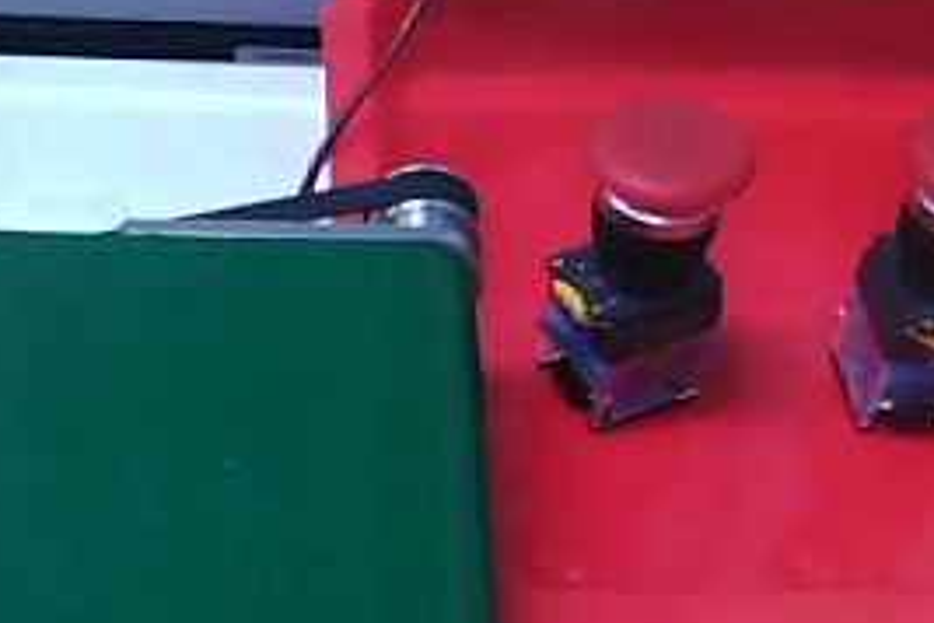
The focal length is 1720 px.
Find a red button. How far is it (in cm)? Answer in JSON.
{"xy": [673, 155], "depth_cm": 38.1}
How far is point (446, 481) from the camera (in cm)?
33.1
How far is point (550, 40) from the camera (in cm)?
52.1
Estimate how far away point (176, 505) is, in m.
0.326
